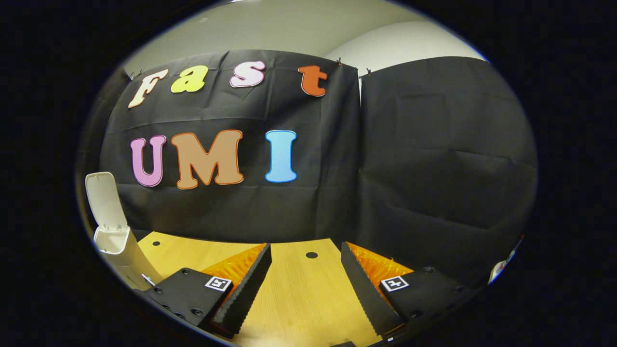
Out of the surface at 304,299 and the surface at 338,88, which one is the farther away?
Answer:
The surface at 338,88
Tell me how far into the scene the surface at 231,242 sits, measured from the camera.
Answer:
775 millimeters
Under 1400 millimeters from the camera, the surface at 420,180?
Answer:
Yes
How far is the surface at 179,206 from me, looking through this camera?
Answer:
654 millimeters
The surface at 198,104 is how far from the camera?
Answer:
567 millimeters
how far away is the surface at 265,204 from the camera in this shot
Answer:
781 millimeters
